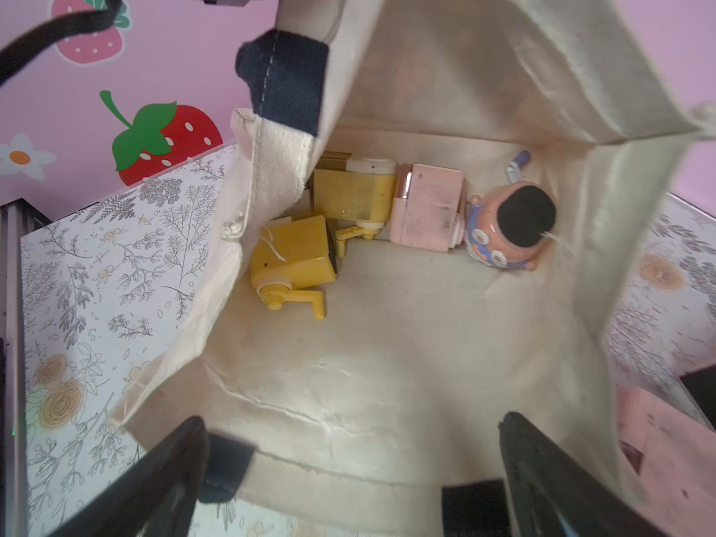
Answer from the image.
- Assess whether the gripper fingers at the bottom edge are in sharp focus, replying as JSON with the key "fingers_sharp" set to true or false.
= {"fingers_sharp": false}
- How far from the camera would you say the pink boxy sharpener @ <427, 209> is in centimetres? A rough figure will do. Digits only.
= 29
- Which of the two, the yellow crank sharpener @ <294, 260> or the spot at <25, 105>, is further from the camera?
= spot at <25, 105>
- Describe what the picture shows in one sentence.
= An open cream-coloured bag or container holds two yellow crank devices, a pink boxy one and a round pink cartoon-like one, on a floral-patterned surface beside a pink backdrop with strawberries.
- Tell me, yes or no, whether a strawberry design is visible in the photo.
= Yes, on the pink background.
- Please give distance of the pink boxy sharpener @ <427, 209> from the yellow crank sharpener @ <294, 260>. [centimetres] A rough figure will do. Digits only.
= 13
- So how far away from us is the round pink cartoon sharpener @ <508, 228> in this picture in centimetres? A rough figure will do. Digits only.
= 25
